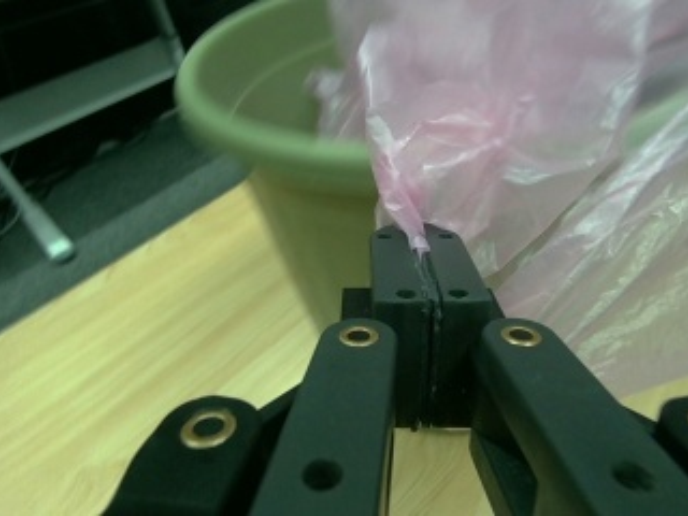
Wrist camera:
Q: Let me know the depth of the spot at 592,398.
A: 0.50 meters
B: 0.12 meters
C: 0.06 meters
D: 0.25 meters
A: C
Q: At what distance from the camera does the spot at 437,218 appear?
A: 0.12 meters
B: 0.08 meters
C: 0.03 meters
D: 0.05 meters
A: A
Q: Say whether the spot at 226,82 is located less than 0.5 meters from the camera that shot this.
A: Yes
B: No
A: A
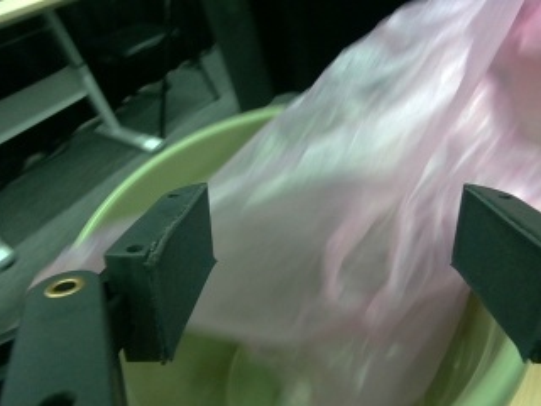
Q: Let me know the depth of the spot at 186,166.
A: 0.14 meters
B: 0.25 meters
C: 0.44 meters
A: B
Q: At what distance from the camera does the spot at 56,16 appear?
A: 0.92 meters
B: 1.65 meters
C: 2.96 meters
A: B
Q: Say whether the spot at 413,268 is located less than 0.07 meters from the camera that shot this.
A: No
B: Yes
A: A
